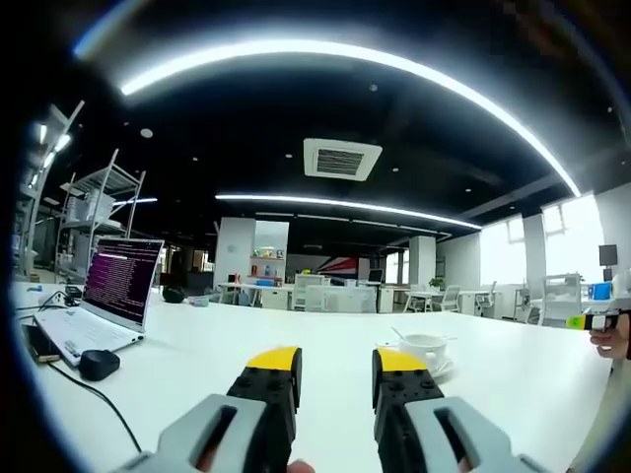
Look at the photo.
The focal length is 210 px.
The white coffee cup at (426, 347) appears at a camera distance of 0.33 m.
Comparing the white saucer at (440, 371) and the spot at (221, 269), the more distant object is the spot at (221, 269).
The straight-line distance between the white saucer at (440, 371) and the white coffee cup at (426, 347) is 0.06 m.
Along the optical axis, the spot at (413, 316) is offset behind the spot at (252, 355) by 0.65 m.
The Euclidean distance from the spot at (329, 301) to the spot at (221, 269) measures 4.75 m.
